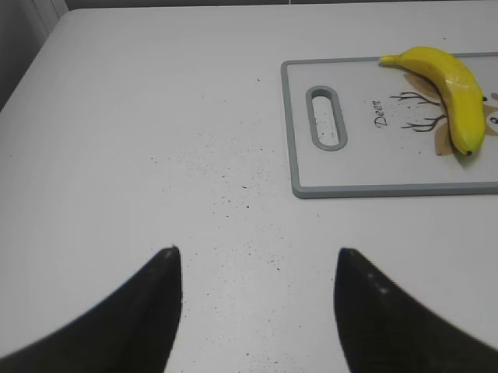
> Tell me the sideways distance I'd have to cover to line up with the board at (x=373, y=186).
4.9 in right.
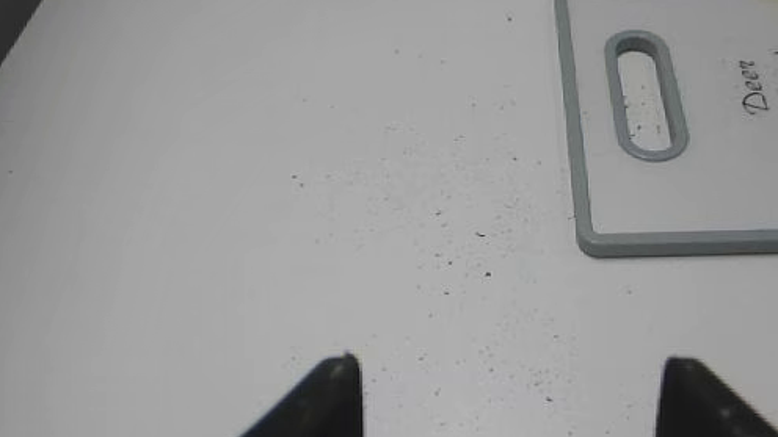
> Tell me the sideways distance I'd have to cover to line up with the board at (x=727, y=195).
4.7 in right.
